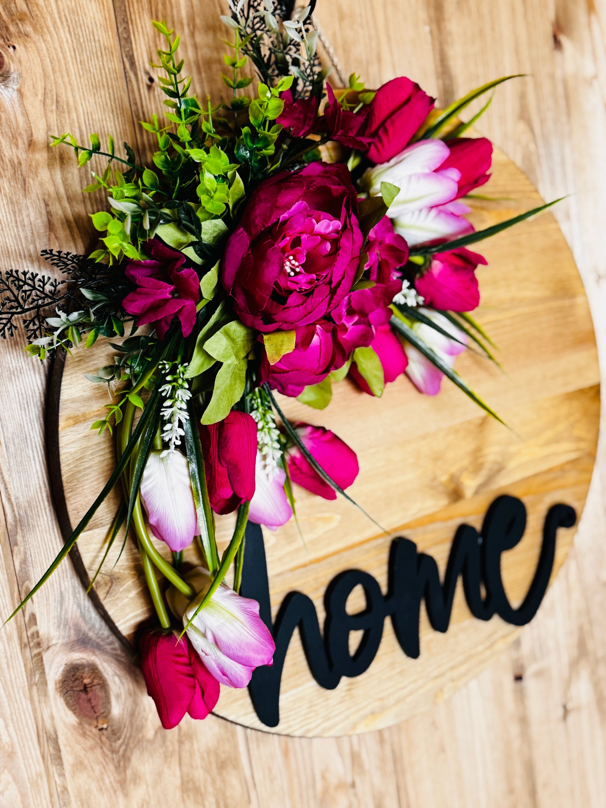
Operator: What is the length of the magenta peony located at (295, 248) at its widest or tallest, whichever is longer in mm? Roughly is fine. Format: JSON
Robot: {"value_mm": 92}
Operator: What size is the knot in wood located at (87, 693) along its longest edge in mm? Roughly is fine. Format: JSON
Robot: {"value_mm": 48}
Operator: Does the knot in wood located at (87, 693) fit in 60 millimeters of space side to side? Format: JSON
Robot: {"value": true}
Operator: width of the round wood sign located at (396, 481) in mm? Roughly is fine. Format: JSON
Robot: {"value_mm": 385}
Operator: what is distance of the black cursive word home located at (398, 598) to the camera
(in mm) Roughly is fine. Format: JSON
Robot: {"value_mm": 596}
